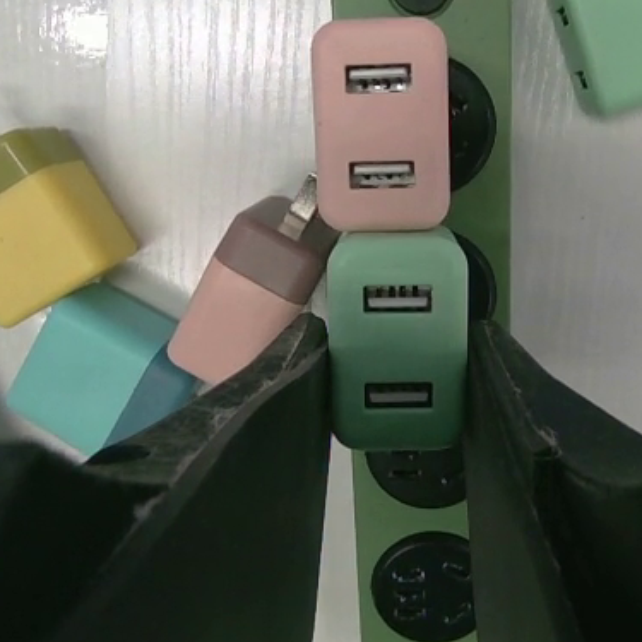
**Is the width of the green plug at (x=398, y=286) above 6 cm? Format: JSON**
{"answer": false}

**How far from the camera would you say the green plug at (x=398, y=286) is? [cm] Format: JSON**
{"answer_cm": 12.3}

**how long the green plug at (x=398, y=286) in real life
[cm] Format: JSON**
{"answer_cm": 4.0}

